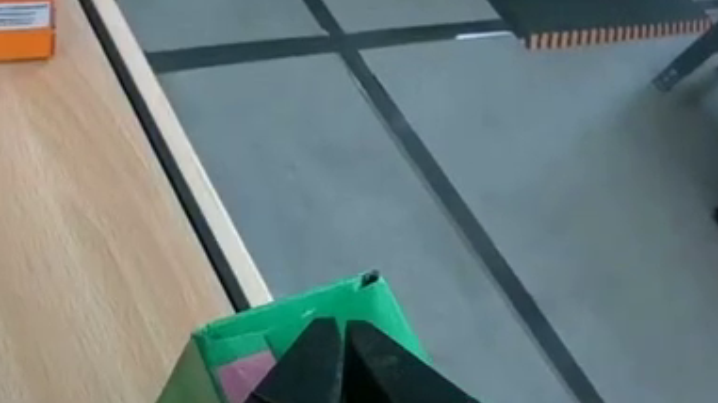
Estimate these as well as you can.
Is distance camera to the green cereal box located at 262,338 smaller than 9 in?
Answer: yep
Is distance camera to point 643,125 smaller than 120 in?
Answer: yep
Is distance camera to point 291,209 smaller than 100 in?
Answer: yep
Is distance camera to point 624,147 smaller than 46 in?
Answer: nope
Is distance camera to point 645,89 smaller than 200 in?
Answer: yep
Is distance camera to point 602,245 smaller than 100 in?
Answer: yep
